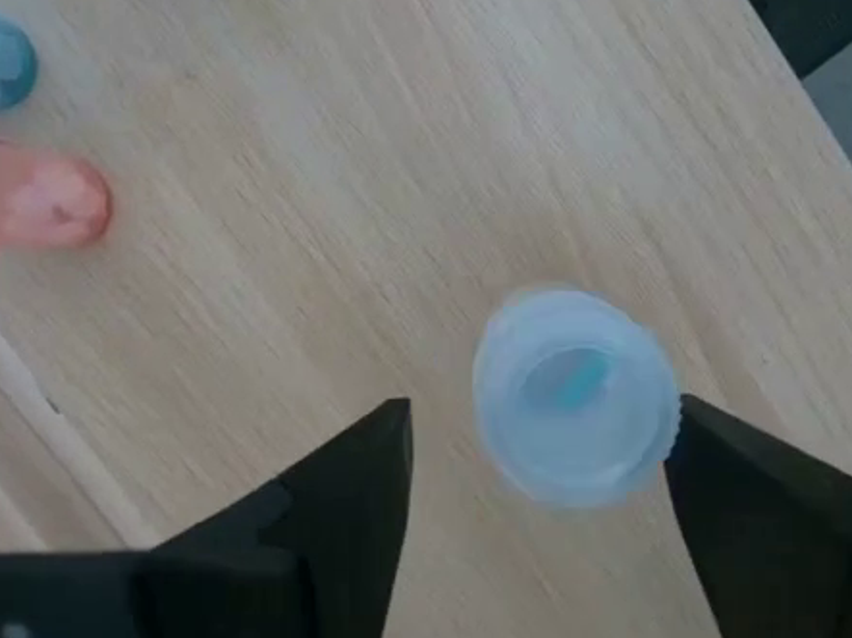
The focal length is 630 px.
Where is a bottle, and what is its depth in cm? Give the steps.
Position in the image: (573, 371)
Edges: (475, 398), (677, 398)
Apparent size = 677 − 475 = 202 px
Physical size ≈ 3.0 cm
Distance from the camera = focal length × physical size ÷ apparent size = 630 × 3.0 ÷ 202 = 9.4 cm
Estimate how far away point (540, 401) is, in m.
0.093
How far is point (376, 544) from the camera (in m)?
0.083
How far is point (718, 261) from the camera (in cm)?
14.9
